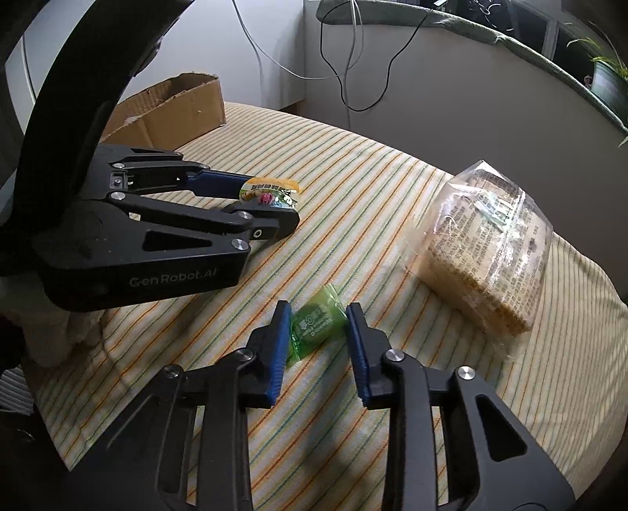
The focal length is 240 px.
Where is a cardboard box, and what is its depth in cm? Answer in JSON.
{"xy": [184, 107], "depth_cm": 20.2}
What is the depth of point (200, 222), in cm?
9.2
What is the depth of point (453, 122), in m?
0.408
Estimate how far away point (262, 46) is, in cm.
40.2
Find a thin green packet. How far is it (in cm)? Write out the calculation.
Pixel: (321, 318)
Endpoints: (299, 309), (322, 342)
Size in the image = √((322 − 299)² + (342 − 309)²) = 40 px
Physical size ≈ 2.0 cm
Depth = focal length × physical size / size in the image = 240 × 2.0 / 40 = 12.0 cm
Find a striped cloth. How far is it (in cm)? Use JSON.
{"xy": [317, 447], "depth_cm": 8.4}
